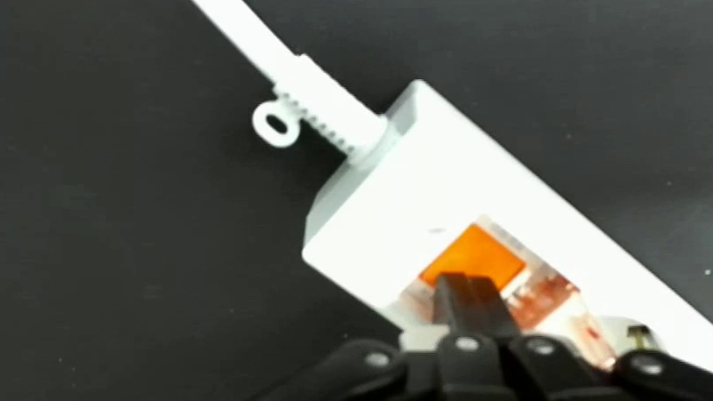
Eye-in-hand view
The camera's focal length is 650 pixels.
Relative to the camera, the bright orange button near (481, 250) sits at a depth of 6.6 in.
The range offset of the spot at pixel (150, 331) beyond the spot at pixel (125, 56) is 1.6 in.
Between the spot at pixel (129, 255) and the reddish switch near (541, 296), the object deeper in the scene is the spot at pixel (129, 255).
In camera coordinates, the spot at pixel (453, 124) has a depth of 6.9 in.
For the spot at pixel (500, 169) versus the spot at pixel (702, 206), the deeper object is the spot at pixel (702, 206).
The spot at pixel (127, 159) has a depth from the camera of 7.9 in.
